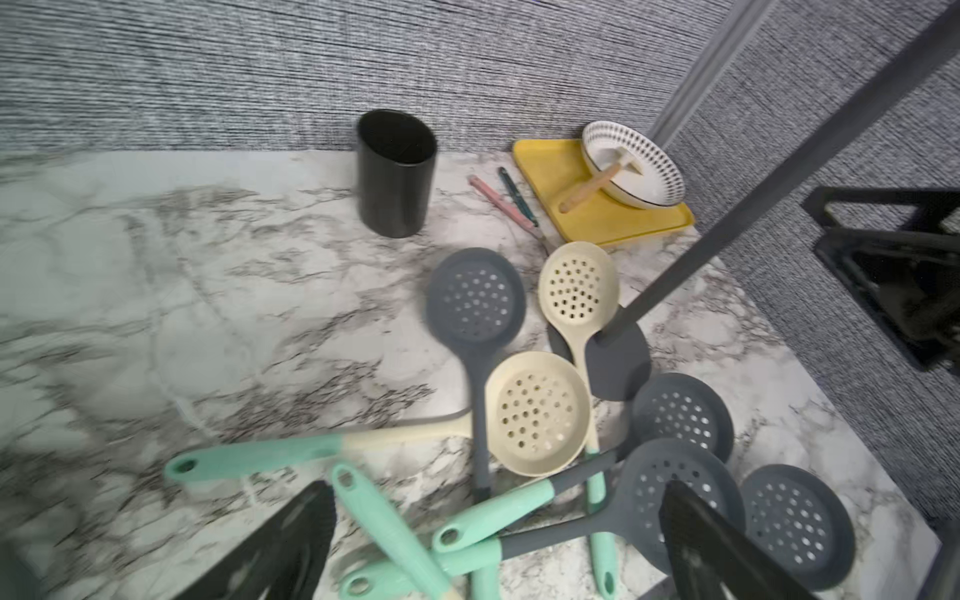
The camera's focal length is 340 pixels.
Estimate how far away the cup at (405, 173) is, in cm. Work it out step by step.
Physical size ≈ 7.2 cm
Edge pixels: (358, 173), (433, 173)
Apparent size = 433 - 358 = 75 px
Distance = focal length * physical size / apparent size = 340 * 7.2 / 75 = 32.6 cm
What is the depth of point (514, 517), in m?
0.255
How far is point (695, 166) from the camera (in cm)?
64.7
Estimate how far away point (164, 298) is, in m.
0.272
